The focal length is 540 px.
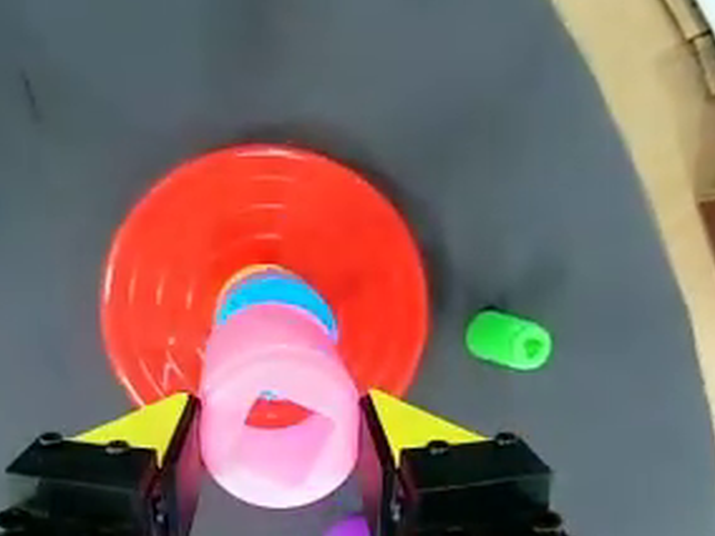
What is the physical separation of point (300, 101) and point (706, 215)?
4.227ft

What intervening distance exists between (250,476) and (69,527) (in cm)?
4.7

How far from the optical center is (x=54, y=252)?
258mm

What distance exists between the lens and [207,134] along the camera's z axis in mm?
271

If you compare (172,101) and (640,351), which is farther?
(640,351)

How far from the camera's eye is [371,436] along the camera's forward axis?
0.340 feet

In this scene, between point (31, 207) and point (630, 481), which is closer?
point (31, 207)

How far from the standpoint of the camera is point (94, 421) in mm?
265

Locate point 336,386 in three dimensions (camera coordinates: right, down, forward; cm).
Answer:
(-0.4, 2.5, 11.1)

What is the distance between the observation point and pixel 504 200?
0.302m

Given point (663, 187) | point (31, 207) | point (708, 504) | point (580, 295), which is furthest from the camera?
point (663, 187)

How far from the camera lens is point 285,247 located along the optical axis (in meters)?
0.261

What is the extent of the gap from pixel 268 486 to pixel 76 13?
0.925ft

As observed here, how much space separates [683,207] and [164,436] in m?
1.399

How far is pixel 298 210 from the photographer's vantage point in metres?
0.261

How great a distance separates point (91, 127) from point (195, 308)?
11.7cm

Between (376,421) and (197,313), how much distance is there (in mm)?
166

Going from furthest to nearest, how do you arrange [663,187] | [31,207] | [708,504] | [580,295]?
1. [663,187]
2. [708,504]
3. [580,295]
4. [31,207]

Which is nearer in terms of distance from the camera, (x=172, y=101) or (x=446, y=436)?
(x=446, y=436)

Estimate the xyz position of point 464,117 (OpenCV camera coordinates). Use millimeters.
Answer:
(63, -86, 297)

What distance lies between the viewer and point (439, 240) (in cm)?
29.6

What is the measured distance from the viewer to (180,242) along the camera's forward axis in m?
0.251

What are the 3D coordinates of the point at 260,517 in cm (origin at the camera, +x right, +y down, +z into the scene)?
(-5.2, 14.7, 28.3)
